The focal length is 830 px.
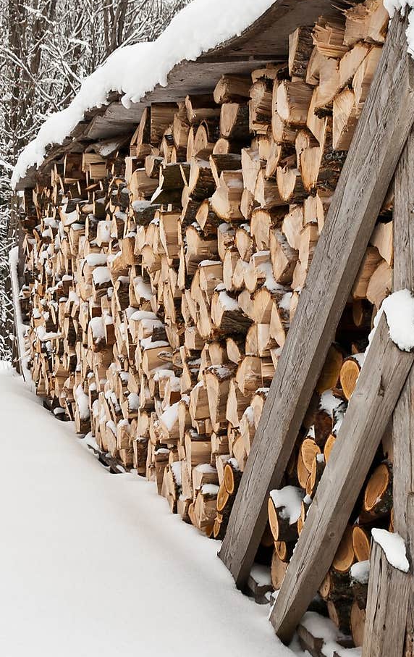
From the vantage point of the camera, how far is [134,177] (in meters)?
3.69

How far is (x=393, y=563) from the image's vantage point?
1787mm

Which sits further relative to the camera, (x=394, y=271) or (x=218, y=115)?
(x=218, y=115)

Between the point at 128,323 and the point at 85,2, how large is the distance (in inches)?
240

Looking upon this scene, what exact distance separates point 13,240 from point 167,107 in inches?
229

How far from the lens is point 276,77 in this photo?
2441 millimetres

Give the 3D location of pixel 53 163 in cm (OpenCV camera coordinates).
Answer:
(-102, -110, 551)

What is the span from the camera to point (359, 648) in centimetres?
210

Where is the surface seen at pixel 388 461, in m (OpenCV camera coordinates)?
(0.43, 0.32, 1.97)

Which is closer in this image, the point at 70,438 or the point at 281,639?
the point at 281,639

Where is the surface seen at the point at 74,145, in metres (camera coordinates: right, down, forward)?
(-0.75, -1.03, 4.64)

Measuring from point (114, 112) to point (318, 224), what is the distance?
1.71 m

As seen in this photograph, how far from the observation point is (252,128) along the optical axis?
8.39 ft

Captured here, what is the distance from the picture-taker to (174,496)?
11.2 feet

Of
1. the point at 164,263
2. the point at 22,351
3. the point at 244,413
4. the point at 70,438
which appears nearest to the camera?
the point at 244,413

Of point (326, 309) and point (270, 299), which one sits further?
point (270, 299)

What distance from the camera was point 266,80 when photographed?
2.52m

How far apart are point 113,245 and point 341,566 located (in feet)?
8.36

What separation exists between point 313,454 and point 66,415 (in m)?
3.70

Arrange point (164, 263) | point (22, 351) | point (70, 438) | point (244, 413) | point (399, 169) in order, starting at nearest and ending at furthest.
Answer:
point (399, 169) < point (244, 413) < point (164, 263) < point (70, 438) < point (22, 351)

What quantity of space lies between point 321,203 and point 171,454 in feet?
5.39

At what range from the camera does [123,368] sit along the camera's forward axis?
4251 mm

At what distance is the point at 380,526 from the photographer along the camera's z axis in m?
2.09
